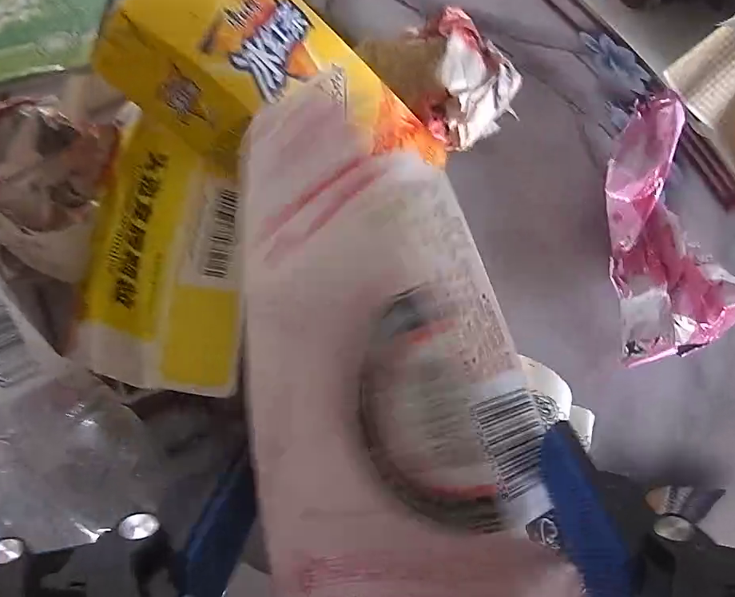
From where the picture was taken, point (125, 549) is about 6.9 cm away.
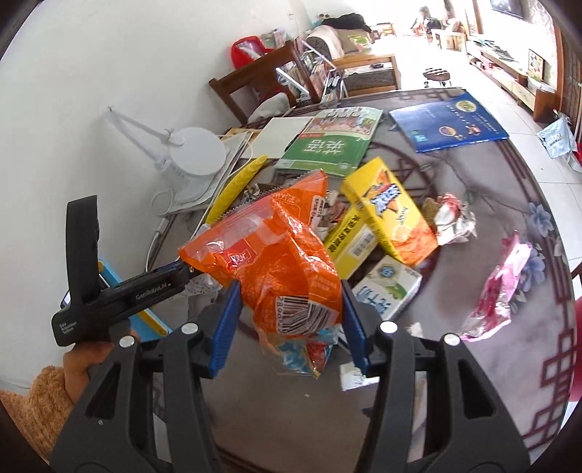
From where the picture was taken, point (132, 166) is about 48.2 cm away.
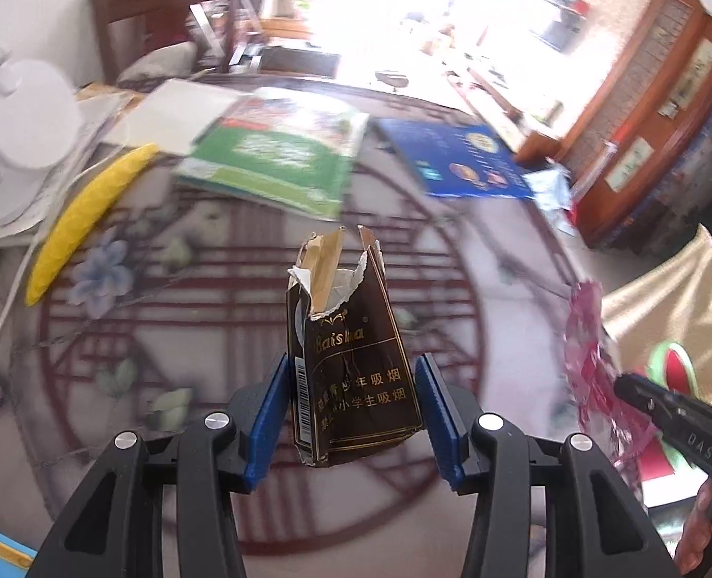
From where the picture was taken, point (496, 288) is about 33.6 cm away.
